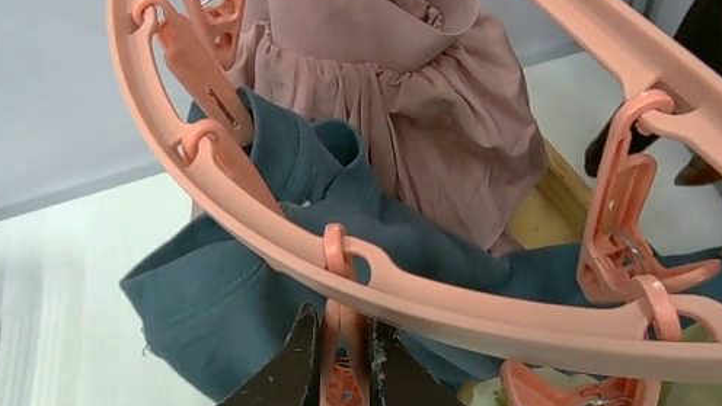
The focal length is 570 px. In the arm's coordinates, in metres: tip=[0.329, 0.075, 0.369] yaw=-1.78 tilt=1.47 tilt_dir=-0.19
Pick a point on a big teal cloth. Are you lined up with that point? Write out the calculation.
Big teal cloth: pixel (216, 313)
Spot straight below the gripper: (349, 316)
Offset right in the picture ≈ -0.057 m
Offset up in the picture ≈ 0.026 m
Picture right, in the arm's axes = (cos(yaw), sin(yaw)) = (cos(-1.78), sin(-1.78)) = (-0.208, -0.978)
Picture up, in the arm's axes = (-sin(yaw), cos(yaw)) = (0.978, -0.208)
Move = offset right × picture right + offset up × picture up = -0.057 × (-0.208, -0.978) + 0.026 × (0.978, -0.208) = (0.037, 0.050) m
Goal = tip + move = (0.329, 0.075) + (0.037, 0.050) = (0.366, 0.125) m
Distance to move = √(0.037² + 0.050²) = 0.062 m
Lined up (within 0.02 m)? 0.062 ≥ 0.02, so no
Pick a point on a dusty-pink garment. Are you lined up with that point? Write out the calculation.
Dusty-pink garment: pixel (382, 44)
Spot straight below the gripper: (349, 316)
Offset right in the picture ≈ 0.003 m
Offset up in the picture ≈ 0.191 m
Picture right, in the arm's axes = (cos(yaw), sin(yaw)) = (cos(-1.78), sin(-1.78)) = (-0.208, -0.978)
Picture up, in the arm's axes = (-sin(yaw), cos(yaw)) = (0.978, -0.208)
Move = offset right × picture right + offset up × picture up = 0.003 × (-0.208, -0.978) + 0.191 × (0.978, -0.208) = (0.186, -0.043) m
Goal = tip + move = (0.329, 0.075) + (0.186, -0.043) = (0.515, 0.032) m
Distance to move = √(0.186² + (-0.043)²) = 0.191 m
Lined up (within 0.02 m)? 0.191 ≥ 0.02, so no
